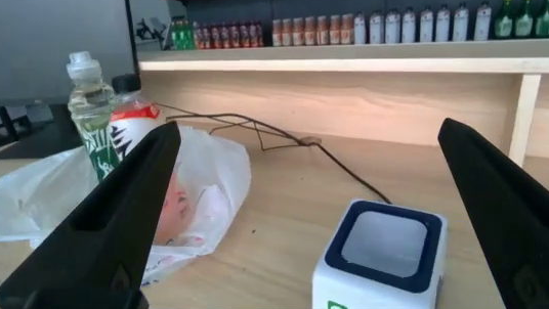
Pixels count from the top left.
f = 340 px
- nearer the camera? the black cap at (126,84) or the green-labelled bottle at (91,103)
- the black cap
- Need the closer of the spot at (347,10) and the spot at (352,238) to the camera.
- the spot at (352,238)
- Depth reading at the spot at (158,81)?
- ~86.4 cm
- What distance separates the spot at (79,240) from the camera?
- ~7.4 cm
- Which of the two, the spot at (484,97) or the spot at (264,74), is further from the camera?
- the spot at (264,74)
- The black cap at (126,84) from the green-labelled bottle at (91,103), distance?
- ~11.7 cm
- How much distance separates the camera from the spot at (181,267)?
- ~39.4 cm
